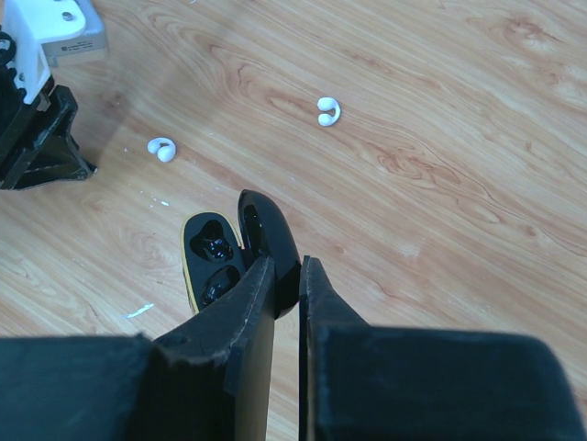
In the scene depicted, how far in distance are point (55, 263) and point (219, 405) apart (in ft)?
1.299

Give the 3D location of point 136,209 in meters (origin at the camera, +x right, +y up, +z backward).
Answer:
(-0.156, 0.011, -0.392)

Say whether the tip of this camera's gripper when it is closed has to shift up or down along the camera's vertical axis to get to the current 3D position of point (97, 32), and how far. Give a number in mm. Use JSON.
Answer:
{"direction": "up", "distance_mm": 142}

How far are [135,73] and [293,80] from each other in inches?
6.57

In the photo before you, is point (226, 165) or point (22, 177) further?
point (226, 165)

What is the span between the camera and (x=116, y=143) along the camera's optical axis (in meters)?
0.402

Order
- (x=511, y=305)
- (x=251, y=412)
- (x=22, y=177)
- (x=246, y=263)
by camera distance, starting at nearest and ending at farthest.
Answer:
(x=251, y=412), (x=246, y=263), (x=22, y=177), (x=511, y=305)

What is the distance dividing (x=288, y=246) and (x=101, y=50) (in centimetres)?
22.3

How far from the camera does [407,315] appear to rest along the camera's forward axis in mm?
365

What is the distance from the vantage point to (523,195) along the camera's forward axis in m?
0.375

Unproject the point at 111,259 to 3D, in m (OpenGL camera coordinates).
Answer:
(-0.178, -0.038, -0.386)

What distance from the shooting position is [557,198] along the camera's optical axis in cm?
37.2

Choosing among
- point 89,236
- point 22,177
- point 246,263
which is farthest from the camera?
point 89,236

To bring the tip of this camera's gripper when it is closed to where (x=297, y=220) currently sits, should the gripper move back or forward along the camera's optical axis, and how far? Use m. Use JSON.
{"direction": "forward", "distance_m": 0.233}

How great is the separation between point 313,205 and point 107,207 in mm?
205

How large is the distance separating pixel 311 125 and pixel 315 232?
0.108 meters

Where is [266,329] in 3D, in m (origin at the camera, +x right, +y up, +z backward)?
(-0.008, -0.032, -0.117)

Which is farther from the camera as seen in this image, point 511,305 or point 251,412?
point 511,305

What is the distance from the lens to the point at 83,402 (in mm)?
32

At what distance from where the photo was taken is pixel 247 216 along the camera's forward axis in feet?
0.510

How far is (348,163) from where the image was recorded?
1.270ft

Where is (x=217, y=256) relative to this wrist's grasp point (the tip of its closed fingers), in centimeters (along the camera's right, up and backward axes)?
(-2.5, 0.3, -0.4)

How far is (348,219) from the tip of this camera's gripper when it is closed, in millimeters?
238

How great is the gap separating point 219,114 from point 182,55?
0.254ft

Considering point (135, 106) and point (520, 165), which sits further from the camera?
point (135, 106)

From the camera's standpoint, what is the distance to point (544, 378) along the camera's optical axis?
3.2 cm

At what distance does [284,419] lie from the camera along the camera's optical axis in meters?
0.359
